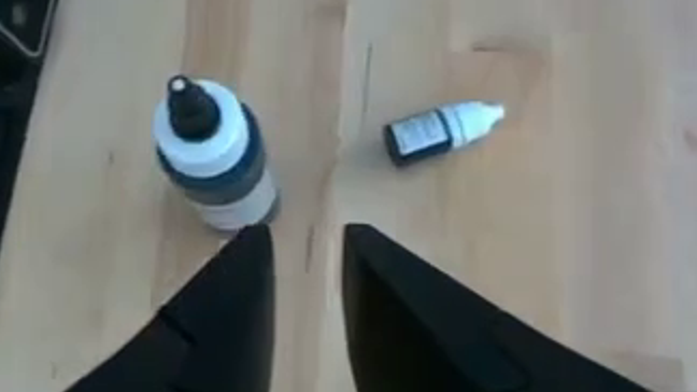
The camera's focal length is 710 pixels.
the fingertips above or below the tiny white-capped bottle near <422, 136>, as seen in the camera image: below
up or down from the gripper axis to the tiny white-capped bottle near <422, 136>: down
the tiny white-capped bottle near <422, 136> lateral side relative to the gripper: right
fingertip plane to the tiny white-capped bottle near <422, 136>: 0.169 m
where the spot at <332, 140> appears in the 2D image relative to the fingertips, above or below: above
